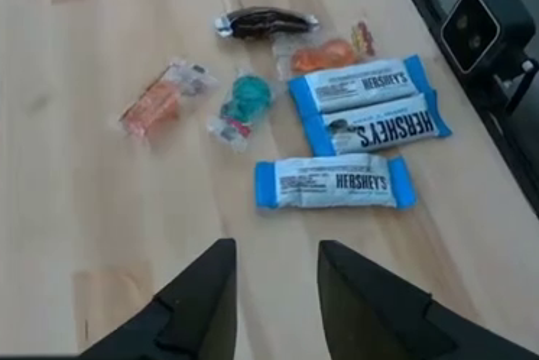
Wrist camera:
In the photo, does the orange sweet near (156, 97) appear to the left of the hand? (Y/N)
Y
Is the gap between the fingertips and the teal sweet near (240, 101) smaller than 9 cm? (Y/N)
N
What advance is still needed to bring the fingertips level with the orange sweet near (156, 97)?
about 0.217 m
